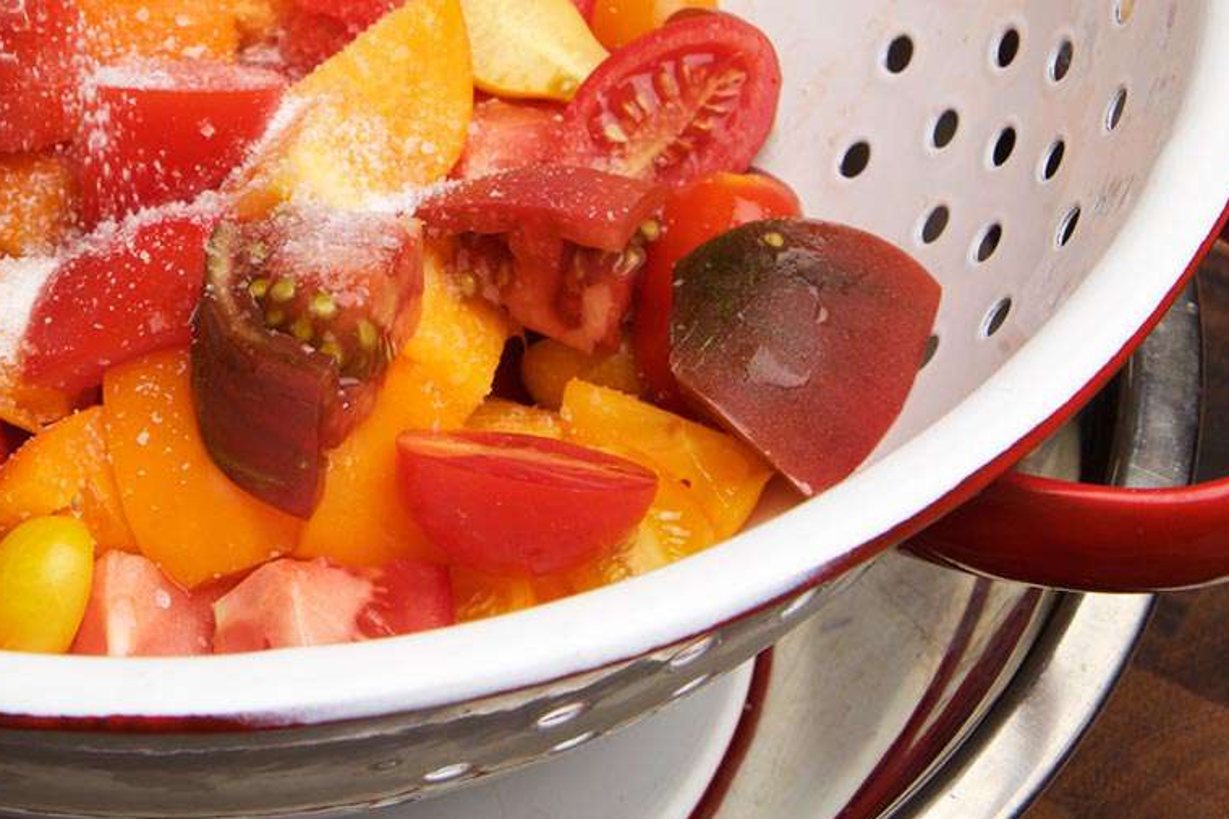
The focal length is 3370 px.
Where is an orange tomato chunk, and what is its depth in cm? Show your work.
Location: (180, 479)
Endpoints: (117, 368), (237, 572)
Size in the image = √((237 - 117)² + (572 - 368)²) = 237 px
Physical size ≈ 3.1 cm
Distance from the camera = focal length × physical size / size in the image = 3370 × 3.1 / 237 = 44.1 cm
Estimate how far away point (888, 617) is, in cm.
44.8
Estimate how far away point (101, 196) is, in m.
0.490
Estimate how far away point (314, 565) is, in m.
0.432
